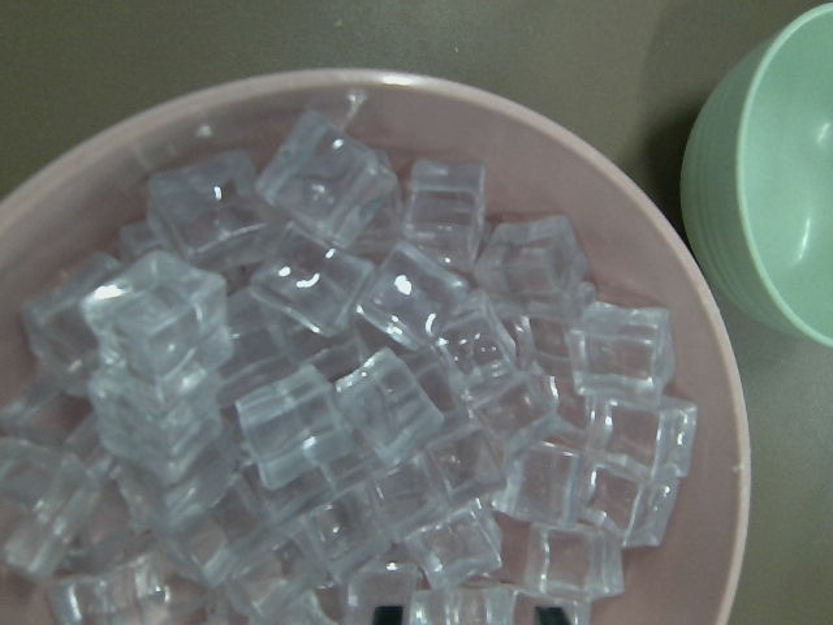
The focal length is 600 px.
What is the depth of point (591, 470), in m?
0.190
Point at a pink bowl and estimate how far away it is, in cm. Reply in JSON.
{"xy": [68, 214], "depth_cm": 12.5}
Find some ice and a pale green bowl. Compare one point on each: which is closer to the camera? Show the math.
Ice: pixel (447, 198), depth ~ 16.7 cm
Pale green bowl: pixel (759, 152), depth ~ 28.0 cm
Depths: 16.7 < 28.0
Answer: ice
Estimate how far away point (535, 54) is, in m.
0.244
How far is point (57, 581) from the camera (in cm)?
15.5
